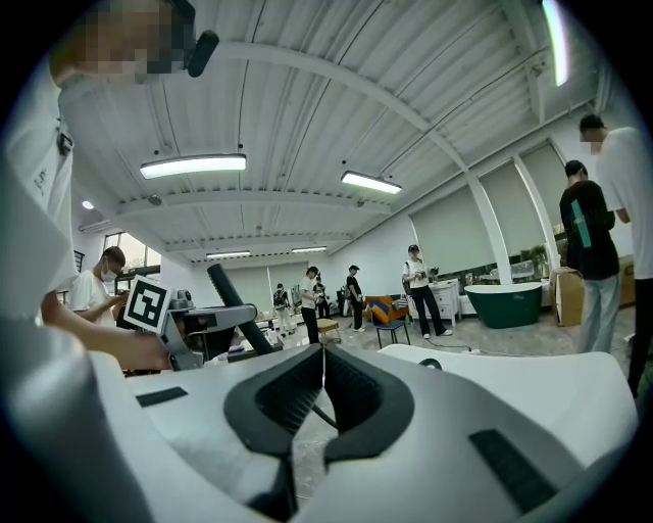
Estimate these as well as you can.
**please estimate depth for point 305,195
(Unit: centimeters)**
About 239.2 cm.

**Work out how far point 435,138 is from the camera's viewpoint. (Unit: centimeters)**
I'd say 133.6 cm.

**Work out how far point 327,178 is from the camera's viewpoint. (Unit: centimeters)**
Close to 216.9 cm.

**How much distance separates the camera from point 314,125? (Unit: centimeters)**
I'd estimate 126.4 cm.

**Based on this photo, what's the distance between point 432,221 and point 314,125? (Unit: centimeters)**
approx 286.5 cm

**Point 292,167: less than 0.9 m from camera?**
no

